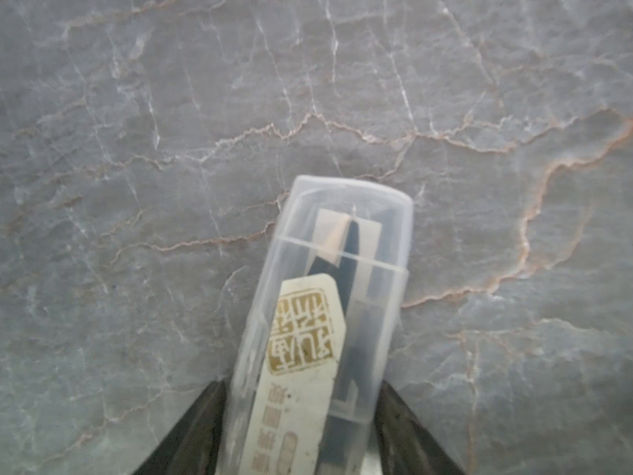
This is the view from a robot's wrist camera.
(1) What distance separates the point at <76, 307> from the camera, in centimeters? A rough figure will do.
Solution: 10
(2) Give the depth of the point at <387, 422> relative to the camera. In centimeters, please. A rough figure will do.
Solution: 8
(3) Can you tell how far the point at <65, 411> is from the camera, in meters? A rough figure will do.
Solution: 0.09
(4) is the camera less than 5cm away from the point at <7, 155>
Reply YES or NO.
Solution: NO
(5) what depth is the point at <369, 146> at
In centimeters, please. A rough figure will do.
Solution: 10
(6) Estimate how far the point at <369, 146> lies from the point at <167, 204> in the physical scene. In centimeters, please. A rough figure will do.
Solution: 8
